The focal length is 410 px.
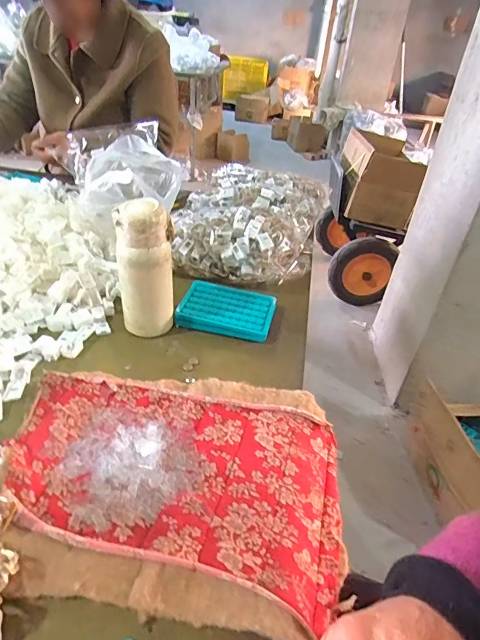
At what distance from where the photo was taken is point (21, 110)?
1141 mm

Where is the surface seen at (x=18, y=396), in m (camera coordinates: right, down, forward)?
(-0.245, 0.084, 0.449)

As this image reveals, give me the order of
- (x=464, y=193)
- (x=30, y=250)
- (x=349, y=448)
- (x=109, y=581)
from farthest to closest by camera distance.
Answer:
(x=349, y=448)
(x=464, y=193)
(x=30, y=250)
(x=109, y=581)

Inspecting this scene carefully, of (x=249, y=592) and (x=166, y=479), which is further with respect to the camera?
(x=166, y=479)

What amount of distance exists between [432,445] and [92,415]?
96.3cm

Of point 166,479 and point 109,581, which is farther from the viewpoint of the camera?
point 166,479

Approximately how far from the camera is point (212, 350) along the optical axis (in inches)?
21.17

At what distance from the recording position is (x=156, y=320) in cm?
53.5

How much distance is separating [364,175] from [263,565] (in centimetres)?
157.7

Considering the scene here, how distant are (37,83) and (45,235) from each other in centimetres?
72.0

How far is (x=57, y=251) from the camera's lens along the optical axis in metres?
0.614

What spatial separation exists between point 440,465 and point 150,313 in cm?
91.6

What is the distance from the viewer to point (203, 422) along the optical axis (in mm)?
433

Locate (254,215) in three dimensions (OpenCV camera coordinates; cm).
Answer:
(2.4, -17.0, 66.4)

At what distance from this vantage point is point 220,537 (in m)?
0.338

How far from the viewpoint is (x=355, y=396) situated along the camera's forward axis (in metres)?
1.432

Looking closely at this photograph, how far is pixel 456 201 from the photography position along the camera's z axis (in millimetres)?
1084

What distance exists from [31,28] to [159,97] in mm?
368

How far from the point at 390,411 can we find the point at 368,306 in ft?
1.978

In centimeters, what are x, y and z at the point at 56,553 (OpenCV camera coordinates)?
(-14.4, 18.3, 31.8)

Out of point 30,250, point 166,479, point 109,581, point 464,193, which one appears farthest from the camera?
point 464,193

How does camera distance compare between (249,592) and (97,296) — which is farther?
(97,296)

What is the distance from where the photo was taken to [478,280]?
3.601ft
